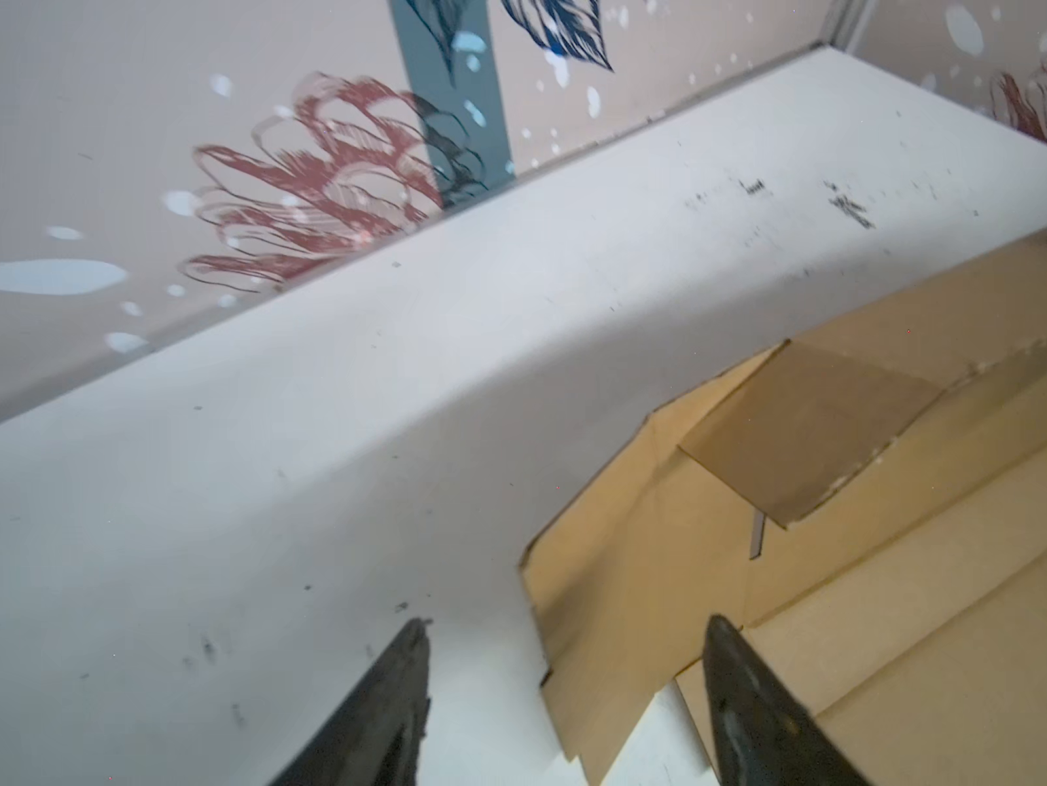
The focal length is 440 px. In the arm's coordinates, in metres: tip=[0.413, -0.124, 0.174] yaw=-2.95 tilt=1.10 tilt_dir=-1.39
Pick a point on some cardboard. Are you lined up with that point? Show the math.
Cardboard: pixel (868, 421)
Spot straight below the gripper: (559, 687)
Error right in the image ~ 0.075 m
Error up in the image ~ 0.041 m
Image right, in the arm's axes = (cos(yaw), sin(yaw)) = (cos(-2.95), sin(-2.95)) = (-0.982, -0.190)
Image up, in the arm's axes = (-sin(yaw), cos(yaw)) = (0.190, -0.982)
Move = error right * image right + error up * image up = 0.075 * (-0.982, -0.190) + 0.041 * (0.190, -0.982) = (-0.066, -0.055) m
Target = tip + move = (0.413, -0.124) + (-0.066, -0.055) = (0.347, -0.179) m
Distance to move = sqrt((-0.066)**2 + (-0.055)**2) = 0.086 m
Lined up (within 0.02 m)? 0.086 >= 0.02, so no
